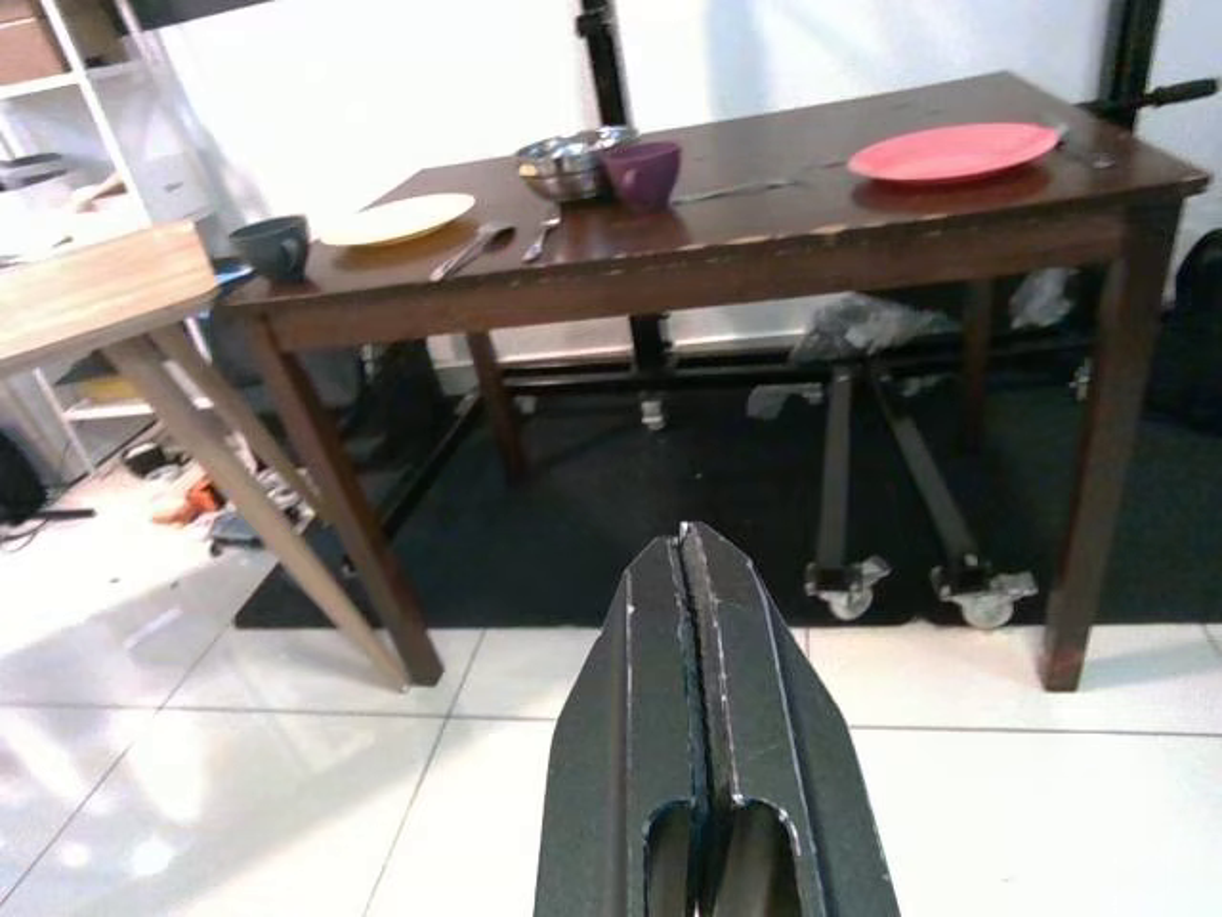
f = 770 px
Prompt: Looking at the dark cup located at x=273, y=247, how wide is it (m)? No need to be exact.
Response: 0.08 meters.

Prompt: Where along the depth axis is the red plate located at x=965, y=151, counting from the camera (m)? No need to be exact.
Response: 0.81 meters.

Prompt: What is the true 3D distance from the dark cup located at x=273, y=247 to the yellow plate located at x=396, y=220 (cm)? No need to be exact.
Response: 18 centimeters.

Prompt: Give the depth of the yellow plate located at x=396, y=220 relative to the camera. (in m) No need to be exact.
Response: 1.00 meters.

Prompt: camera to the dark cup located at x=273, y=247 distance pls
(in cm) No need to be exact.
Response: 86 centimeters.

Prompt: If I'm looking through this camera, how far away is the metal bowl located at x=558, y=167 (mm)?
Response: 926 millimeters.

